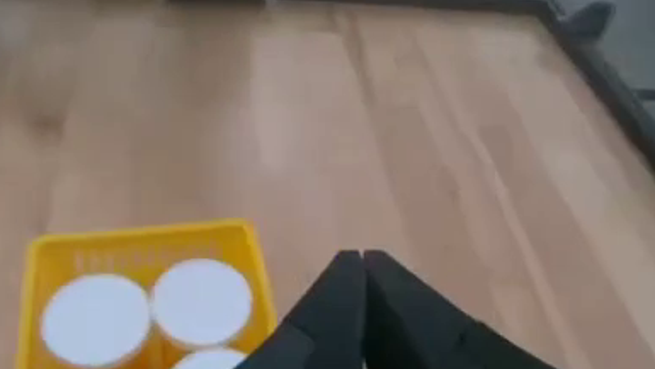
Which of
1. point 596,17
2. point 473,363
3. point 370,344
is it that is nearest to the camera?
point 473,363

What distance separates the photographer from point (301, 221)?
1.221 ft

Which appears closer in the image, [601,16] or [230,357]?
[230,357]

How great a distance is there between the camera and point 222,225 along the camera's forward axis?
0.948 ft

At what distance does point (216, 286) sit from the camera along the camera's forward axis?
0.252m

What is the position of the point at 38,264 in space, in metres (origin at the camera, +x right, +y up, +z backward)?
(-0.140, -0.039, -0.260)

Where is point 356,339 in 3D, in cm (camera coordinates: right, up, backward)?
(0.4, -2.0, -7.1)

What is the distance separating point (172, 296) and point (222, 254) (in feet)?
0.170

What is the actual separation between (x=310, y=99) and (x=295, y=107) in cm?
1.9

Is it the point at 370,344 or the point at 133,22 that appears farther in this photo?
the point at 133,22

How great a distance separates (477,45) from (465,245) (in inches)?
10.43

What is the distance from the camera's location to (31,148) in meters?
0.371

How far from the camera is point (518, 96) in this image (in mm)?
519

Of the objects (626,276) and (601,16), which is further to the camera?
(601,16)

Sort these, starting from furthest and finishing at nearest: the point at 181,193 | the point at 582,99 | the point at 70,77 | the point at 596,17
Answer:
the point at 596,17, the point at 582,99, the point at 70,77, the point at 181,193

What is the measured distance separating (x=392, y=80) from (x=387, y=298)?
431 millimetres

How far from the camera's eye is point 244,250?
0.287 metres

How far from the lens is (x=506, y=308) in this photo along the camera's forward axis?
0.354 metres

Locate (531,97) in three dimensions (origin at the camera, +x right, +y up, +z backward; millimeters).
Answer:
(189, 80, -521)

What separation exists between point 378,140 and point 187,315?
24.5 cm

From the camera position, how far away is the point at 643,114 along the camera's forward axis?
19.91 inches

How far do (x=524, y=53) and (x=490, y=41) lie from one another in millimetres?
36

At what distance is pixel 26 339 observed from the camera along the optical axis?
22.8 centimetres
